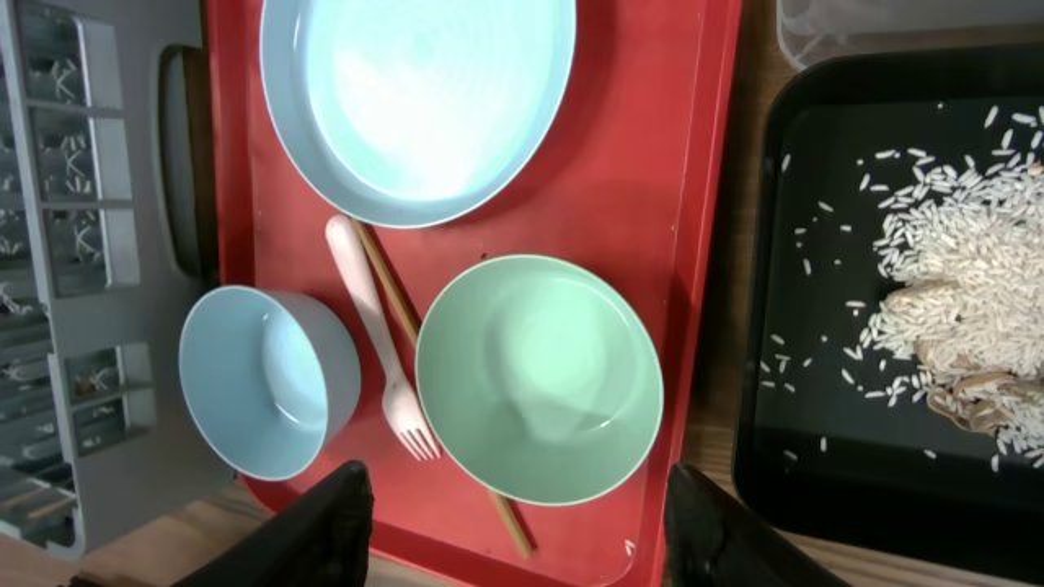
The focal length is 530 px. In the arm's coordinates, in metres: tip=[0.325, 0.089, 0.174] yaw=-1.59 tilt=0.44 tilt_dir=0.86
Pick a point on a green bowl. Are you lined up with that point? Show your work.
Green bowl: at (539, 364)
Going straight down, the gripper lands at: (633, 323)
Gap right in the picture ≈ -0.054 m
Gap up in the picture ≈ -0.034 m
Picture right, in the arm's axes = (cos(yaw), sin(yaw)) = (cos(-1.59), sin(-1.59)) = (-0.019, -1.000)
Picture up, in the arm's axes = (-sin(yaw), cos(yaw)) = (1.000, -0.019)
Move = gap right * picture right + gap up * picture up = -0.054 * (-0.019, -1.000) + (-0.034) * (1.000, -0.019) = (-0.033, 0.055) m
Goal = tip + move = (0.325, 0.089) + (-0.033, 0.055) = (0.292, 0.144) m
Distance to move = sqrt((-0.033)^2 + 0.055^2) = 0.064 m
Lined up (within 0.02 m)? 0.064 >= 0.02, so no
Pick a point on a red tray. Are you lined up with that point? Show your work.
Red tray: at (607, 204)
Going straight down, the gripper lands at: (633, 323)
Gap right in the picture ≈ -0.020 m
Gap up in the picture ≈ 0.052 m
Picture right, in the arm's axes = (cos(yaw), sin(yaw)) = (cos(-1.59), sin(-1.59)) = (-0.019, -1.000)
Picture up, in the arm's axes = (-sin(yaw), cos(yaw)) = (1.000, -0.019)
Move = gap right * picture right + gap up * picture up = -0.020 * (-0.019, -1.000) + 0.052 * (1.000, -0.019) = (0.052, 0.019) m
Goal = tip + move = (0.325, 0.089) + (0.052, 0.019) = (0.377, 0.108) m
Distance to move = sqrt(0.052^2 + 0.019^2) = 0.055 m
Lined up (within 0.02 m)? 0.055 >= 0.02, so no
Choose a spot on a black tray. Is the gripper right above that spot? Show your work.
Black tray: at (865, 494)
Going straight down, the gripper lands at: (633, 323)
Gap right in the picture ≈ 0.102 m
Gap up in the picture ≈ -0.077 m
Picture right, in the arm's axes = (cos(yaw), sin(yaw)) = (cos(-1.59), sin(-1.59)) = (-0.019, -1.000)
Picture up, in the arm's axes = (-sin(yaw), cos(yaw)) = (1.000, -0.019)
Move = gap right * picture right + gap up * picture up = 0.102 * (-0.019, -1.000) + (-0.077) * (1.000, -0.019) = (-0.079, -0.101) m
Goal = tip + move = (0.325, 0.089) + (-0.079, -0.101) = (0.246, -0.012) m
Distance to move = sqrt((-0.079)^2 + (-0.101)^2) = 0.128 m
Lined up (within 0.02 m)? 0.128 >= 0.02, so no
